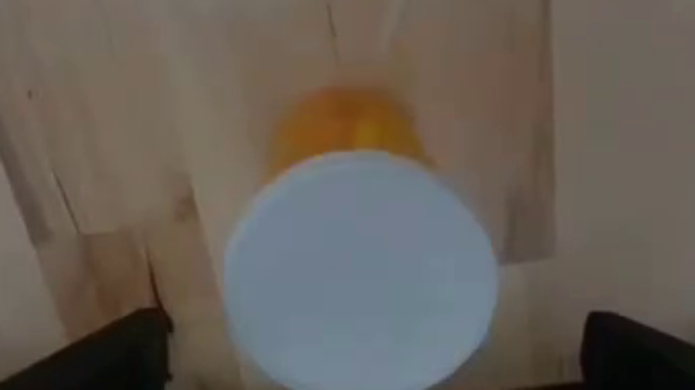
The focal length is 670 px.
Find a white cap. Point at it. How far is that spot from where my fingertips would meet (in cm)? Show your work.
Where the fingertips would meet: at (389, 348), depth ≈ 11.0 cm
White cap: at (360, 276), depth ≈ 11.6 cm
Ahead = object depth − fingertip depth = 11.6 − 11.0 = 0.6 cm
Right of the fingertips ≈ -0.4 cm
Down from the fingertips ≈ -1.1 cm
Straight-line distance = √(ahead² + right² + down²) = √(0.6² + (-0.4)² + (-1.1)²) = 1.3 cm
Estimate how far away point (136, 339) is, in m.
0.09
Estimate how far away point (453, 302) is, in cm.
11.9
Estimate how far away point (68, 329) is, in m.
0.20
